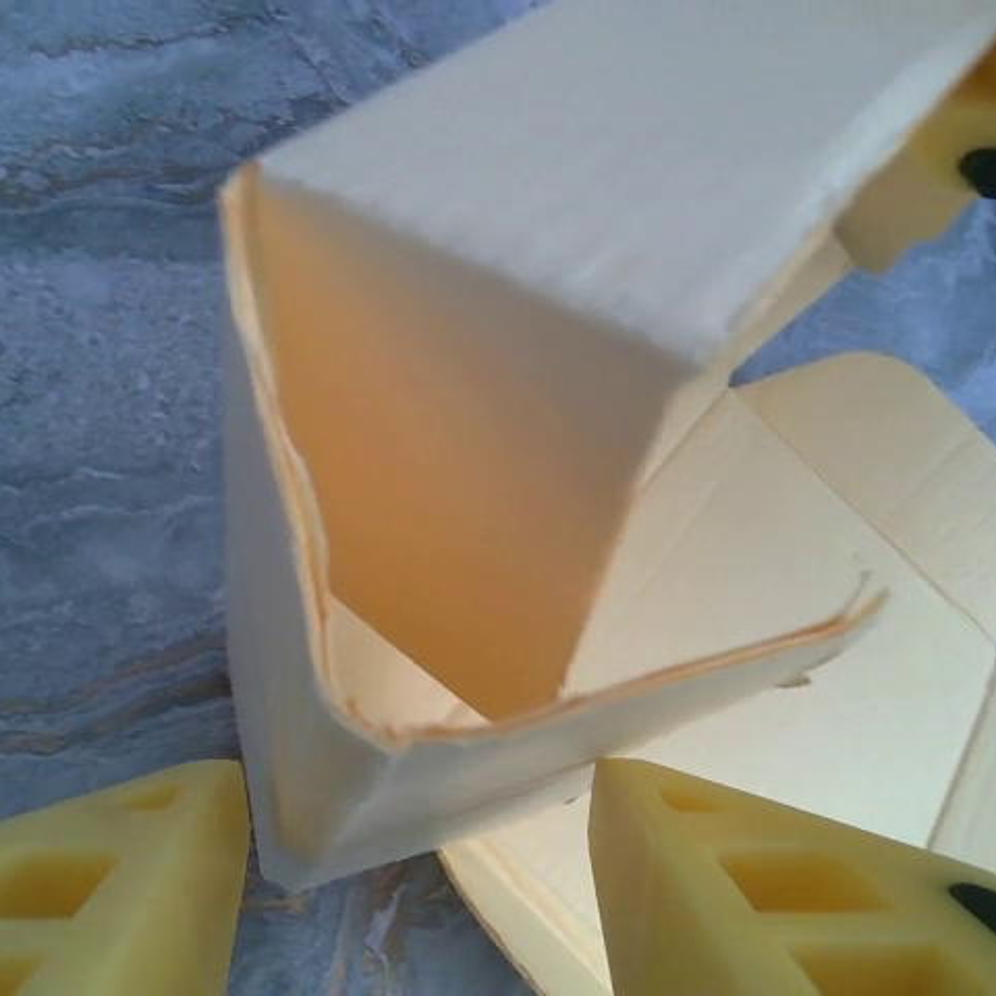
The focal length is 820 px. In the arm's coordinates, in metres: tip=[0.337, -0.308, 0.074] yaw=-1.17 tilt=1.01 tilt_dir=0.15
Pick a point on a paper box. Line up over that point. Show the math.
Paper box: at (523, 550)
Going straight down, the gripper lands at: (301, 856)
Offset right in the picture ≈ -0.005 m (measured parallel to the ground, though from here the point appears right of the landing spot)
Offset up in the picture ≈ 0.013 m
Picture right, in the arm's axes = (cos(yaw), sin(yaw)) = (cos(-1.17), sin(-1.17)) = (0.390, -0.921)
Picture up, in the arm's axes = (-sin(yaw), cos(yaw)) = (0.921, 0.390)
Move = offset right × picture right + offset up × picture up = -0.005 × (0.390, -0.921) + 0.013 × (0.921, 0.390) = (0.010, 0.010) m
New position = tip + move = (0.337, -0.308) + (0.010, 0.010) = (0.347, -0.298) m
Distance to move = √(0.010² + 0.010²) = 0.014 m
Lined up already (within 0.02 m)? 0.014 < 0.02, so yes
